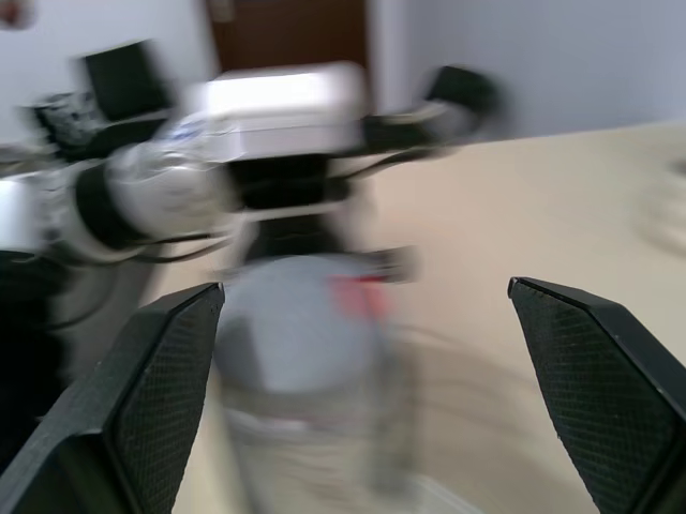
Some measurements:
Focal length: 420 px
(1) In terms of distance from the camera, by what margin does the spot at pixel column 122, row 189 exceed the spot at pixel column 157, row 384?
Solution: Roughly 6.6 inches.
(2) In terms of distance from the camera, by what margin does the spot at pixel column 283, row 133 exceed the spot at pixel column 147, row 395?
Solution: Roughly 2.3 inches.
(3) In terms of distance from the camera, by what margin does the spot at pixel column 192, row 232 exceed the spot at pixel column 628, row 463?
Solution: Roughly 7.7 inches.
(4) Camera-to-spot at pixel column 573, row 456 range?
Solution: It's 3.0 inches away.
(5) Tell me how far it is between the spot at pixel column 573, row 456 and the spot at pixel column 283, row 133.
Solution: 4.1 inches or so.
(6) Estimate how far the spot at pixel column 628, row 463 lies from the spot at pixel column 157, row 384 in the physical scene.
Solution: Around 2.9 inches, point to point.
